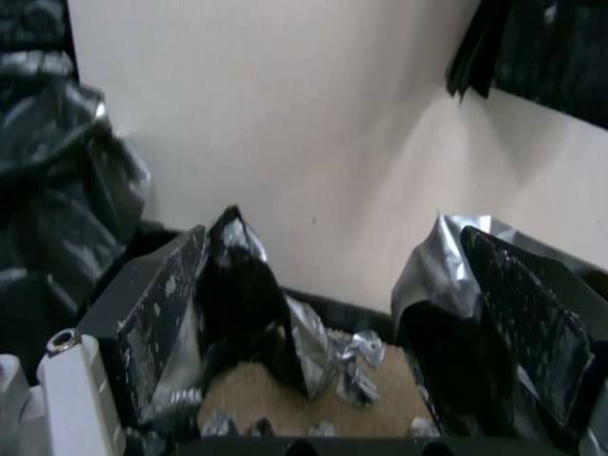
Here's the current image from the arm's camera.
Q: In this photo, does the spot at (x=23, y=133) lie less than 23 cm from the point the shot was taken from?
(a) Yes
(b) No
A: b
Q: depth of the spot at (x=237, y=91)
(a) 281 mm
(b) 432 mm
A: b
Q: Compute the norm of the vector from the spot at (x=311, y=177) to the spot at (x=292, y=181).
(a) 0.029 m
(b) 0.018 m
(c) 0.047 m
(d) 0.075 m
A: a
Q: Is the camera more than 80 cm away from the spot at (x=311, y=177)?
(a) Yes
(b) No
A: b
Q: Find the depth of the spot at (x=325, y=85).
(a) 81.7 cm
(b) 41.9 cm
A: b
